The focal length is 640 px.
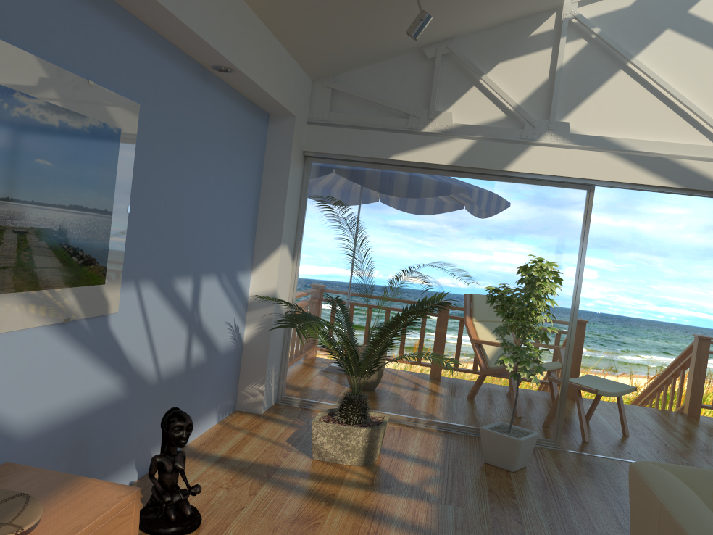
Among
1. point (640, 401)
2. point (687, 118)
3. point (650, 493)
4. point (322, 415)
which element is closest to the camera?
point (650, 493)

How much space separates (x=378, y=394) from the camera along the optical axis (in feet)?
16.5

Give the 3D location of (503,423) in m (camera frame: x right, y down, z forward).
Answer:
(1.01, 1.08, 4.44)

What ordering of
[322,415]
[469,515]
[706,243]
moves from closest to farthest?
[469,515]
[322,415]
[706,243]

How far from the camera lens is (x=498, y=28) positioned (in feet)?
15.8

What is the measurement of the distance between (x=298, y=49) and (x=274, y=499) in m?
2.82

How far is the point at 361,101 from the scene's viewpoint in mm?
4980

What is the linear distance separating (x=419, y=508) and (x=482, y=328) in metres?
1.82

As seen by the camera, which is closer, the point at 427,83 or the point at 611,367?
the point at 427,83

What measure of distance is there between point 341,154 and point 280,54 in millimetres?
1003

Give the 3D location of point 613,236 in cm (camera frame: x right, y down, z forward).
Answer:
(436, -52, 1095)

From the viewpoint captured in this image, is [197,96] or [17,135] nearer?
[17,135]

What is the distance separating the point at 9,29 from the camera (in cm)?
202

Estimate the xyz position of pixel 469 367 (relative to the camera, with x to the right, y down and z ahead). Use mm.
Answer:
(867, 762, 4922)

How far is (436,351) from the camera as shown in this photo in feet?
16.3

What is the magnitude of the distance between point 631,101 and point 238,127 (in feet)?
9.28

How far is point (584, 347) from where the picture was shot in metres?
11.1

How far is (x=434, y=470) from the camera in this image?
13.1 ft

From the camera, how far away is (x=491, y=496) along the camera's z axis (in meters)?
3.68

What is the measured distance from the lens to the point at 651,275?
10.8 meters

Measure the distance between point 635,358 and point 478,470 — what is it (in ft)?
25.7

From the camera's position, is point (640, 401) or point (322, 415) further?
point (640, 401)

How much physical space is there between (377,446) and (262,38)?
2.54m
